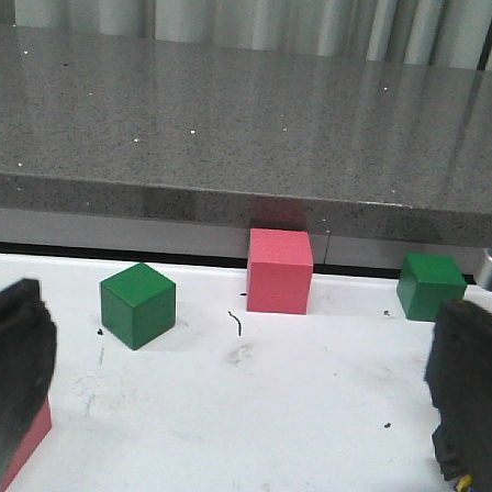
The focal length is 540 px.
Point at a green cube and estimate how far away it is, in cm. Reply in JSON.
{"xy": [137, 297], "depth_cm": 45.6}
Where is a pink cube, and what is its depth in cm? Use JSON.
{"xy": [279, 271], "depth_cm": 50.1}
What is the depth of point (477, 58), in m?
1.128
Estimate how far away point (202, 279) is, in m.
0.563
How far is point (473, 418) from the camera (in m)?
0.088
